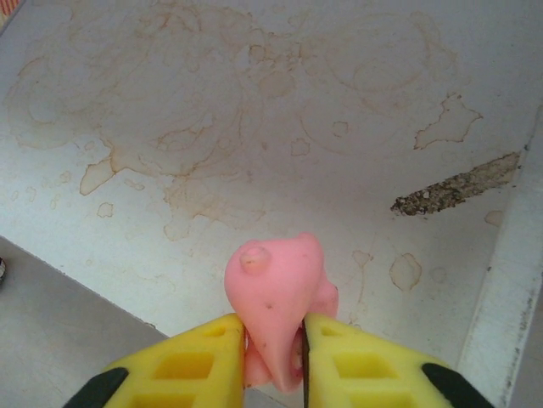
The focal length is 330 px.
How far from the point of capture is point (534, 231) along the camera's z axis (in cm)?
8.4

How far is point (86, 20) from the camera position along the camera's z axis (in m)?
0.192

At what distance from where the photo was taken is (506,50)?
12.6cm

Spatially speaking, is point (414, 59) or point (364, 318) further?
point (414, 59)

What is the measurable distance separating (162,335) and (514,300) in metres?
0.114

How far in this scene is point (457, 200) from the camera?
0.374 ft

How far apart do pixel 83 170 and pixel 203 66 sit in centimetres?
7.6

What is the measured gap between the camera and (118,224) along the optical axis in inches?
5.67

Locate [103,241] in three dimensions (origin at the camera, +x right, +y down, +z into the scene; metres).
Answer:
(-0.071, 0.016, 0.143)

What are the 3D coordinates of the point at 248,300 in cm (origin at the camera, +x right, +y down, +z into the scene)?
(-0.5, 2.3, 8.2)

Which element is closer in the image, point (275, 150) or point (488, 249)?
point (488, 249)

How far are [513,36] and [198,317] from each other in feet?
0.525

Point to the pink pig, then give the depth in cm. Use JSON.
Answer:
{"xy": [276, 310], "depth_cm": 8.1}

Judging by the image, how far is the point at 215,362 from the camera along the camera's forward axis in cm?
6.6

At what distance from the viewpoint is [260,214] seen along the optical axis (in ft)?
0.426

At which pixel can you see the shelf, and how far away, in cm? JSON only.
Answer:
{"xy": [254, 127], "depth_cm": 14.2}

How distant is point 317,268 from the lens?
90 millimetres

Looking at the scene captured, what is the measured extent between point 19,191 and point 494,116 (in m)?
0.211
